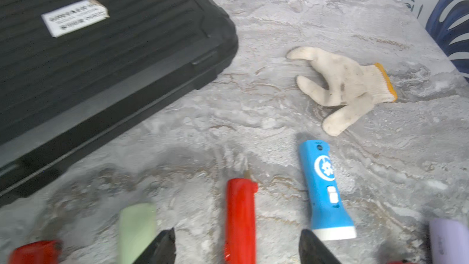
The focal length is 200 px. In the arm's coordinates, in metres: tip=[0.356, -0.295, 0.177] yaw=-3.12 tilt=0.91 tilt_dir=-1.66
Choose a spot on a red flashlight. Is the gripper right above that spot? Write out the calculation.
Red flashlight: at (240, 222)
Spot straight below the gripper: (218, 233)
Offset right in the picture ≈ 0.021 m
Offset up in the picture ≈ 0.010 m
Picture right, in the arm's axes = (cos(yaw), sin(yaw)) = (cos(-3.12), sin(-3.12)) = (-1.000, -0.022)
Picture up, in the arm's axes = (-sin(yaw), cos(yaw)) = (0.022, -1.000)
Move = offset right · picture right + offset up · picture up = 0.021 · (-1.000, -0.022) + 0.010 · (0.022, -1.000) = (-0.021, -0.010) m
Goal = tip + move = (0.356, -0.295) + (-0.021, -0.010) = (0.335, -0.305) m
Length of the move = √((-0.021)² + (-0.010)²) = 0.023 m
Lined up (within 0.02 m)? 0.023 ≥ 0.02, so no
